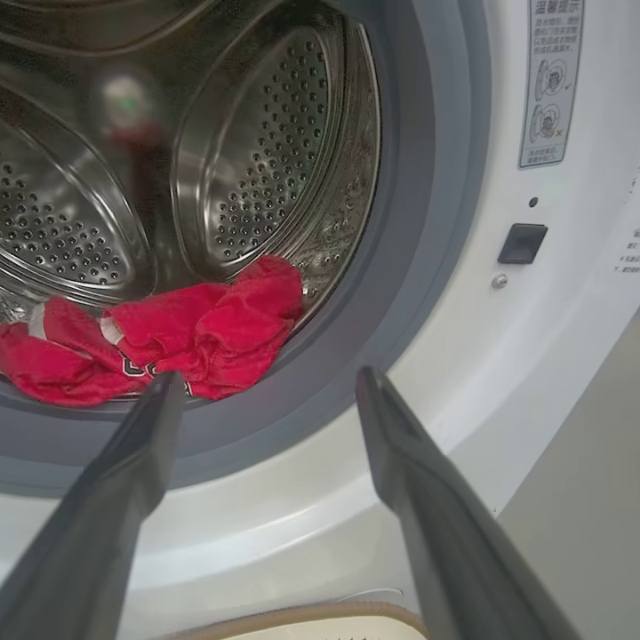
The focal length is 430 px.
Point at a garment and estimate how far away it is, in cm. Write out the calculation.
Location: (207, 330)
Endpoints: (8, 375), (300, 315)
Apparent size = sqrt((300 - 8)**2 + (375 - 315)**2) = 298 px
True size ~ 20.3 cm
Depth = focal length * true size / apparent size = 430 * 20.3 / 298 = 29.3 cm
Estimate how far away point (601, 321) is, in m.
0.260
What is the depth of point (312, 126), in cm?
49.5
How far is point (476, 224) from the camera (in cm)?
22.3
